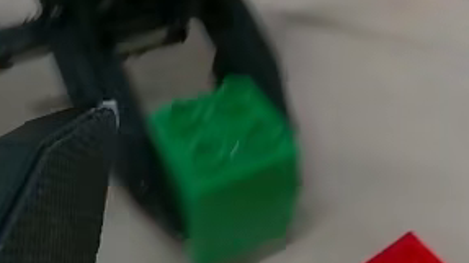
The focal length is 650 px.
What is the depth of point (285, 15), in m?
0.276
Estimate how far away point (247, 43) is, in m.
0.207
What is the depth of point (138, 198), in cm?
17.8
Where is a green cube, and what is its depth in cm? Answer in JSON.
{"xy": [226, 146], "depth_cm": 17.2}
